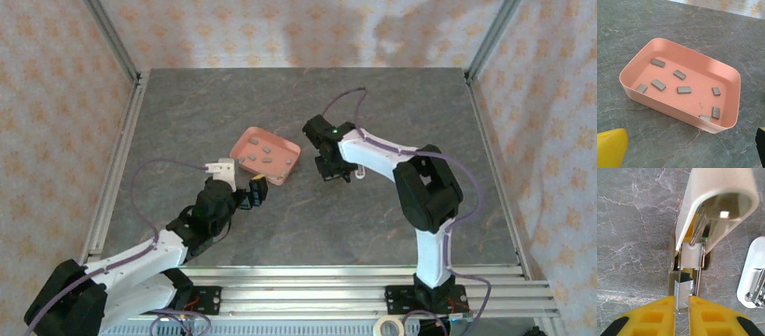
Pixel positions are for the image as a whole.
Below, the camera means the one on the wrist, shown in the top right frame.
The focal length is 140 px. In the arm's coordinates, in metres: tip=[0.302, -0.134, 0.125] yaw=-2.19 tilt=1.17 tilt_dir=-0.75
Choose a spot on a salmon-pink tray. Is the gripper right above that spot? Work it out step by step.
Salmon-pink tray: pixel (667, 105)
Where the gripper would land: (666, 165)
Error right in the picture ≈ -0.013 m
Error up in the picture ≈ 0.063 m
Picture right, in the arm's axes = (cos(yaw), sin(yaw)) = (cos(-2.19), sin(-2.19)) = (-0.580, -0.814)
Picture up, in the arm's axes = (-sin(yaw), cos(yaw)) = (0.814, -0.580)
Move = error right × picture right + error up × picture up = -0.013 × (-0.580, -0.814) + 0.063 × (0.814, -0.580) = (0.059, -0.026) m
New position = tip + move = (0.302, -0.134) + (0.059, -0.026) = (0.361, -0.160) m
Distance to move = √(0.059² + (-0.026)²) = 0.064 m
Lined up (within 0.02 m)? 0.064 ≥ 0.02, so no
